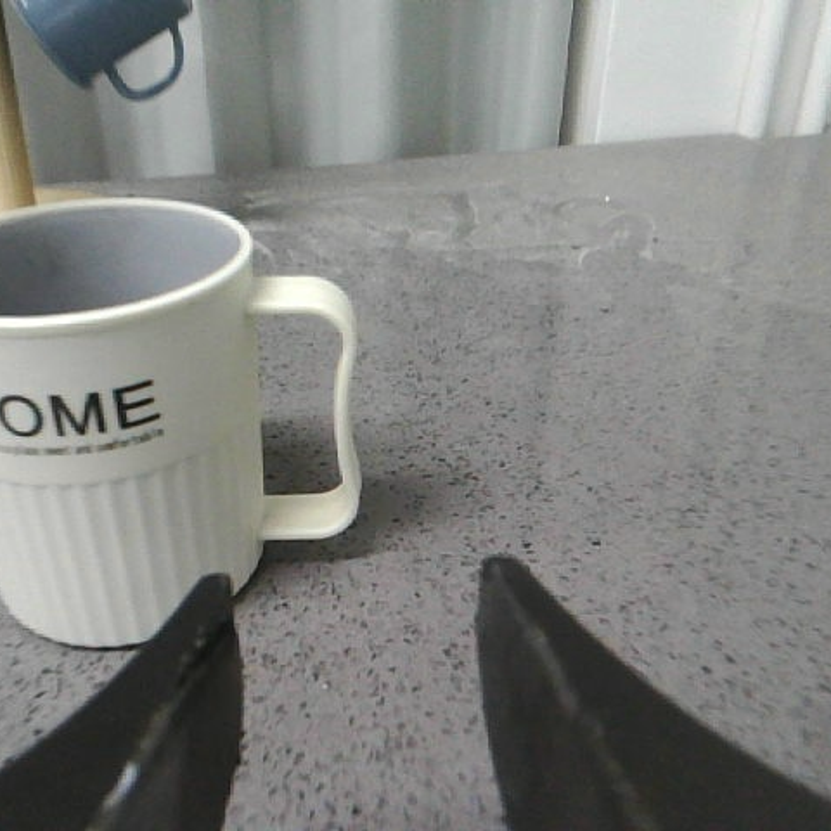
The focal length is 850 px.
sideways and up-down gripper shift to the cup at (80, 329): 2.3 inches left, 0.9 inches up
the mug handle at (296, 515) left or right of hand: left
